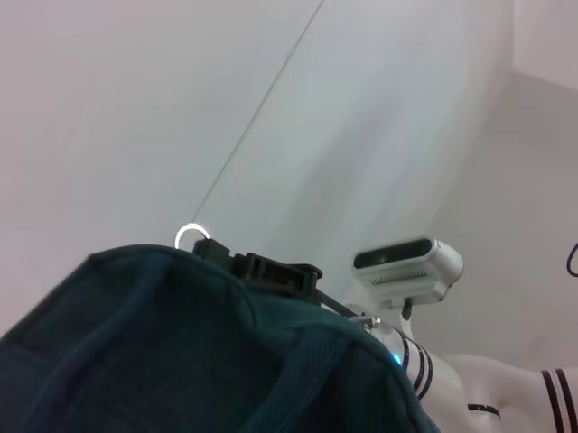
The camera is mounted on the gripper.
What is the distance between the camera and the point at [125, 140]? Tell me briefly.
57.1 cm or so.
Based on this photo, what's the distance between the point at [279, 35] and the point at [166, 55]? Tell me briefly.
I'd say 18.5 cm.
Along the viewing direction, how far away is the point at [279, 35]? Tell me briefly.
Depth: 69.5 cm.
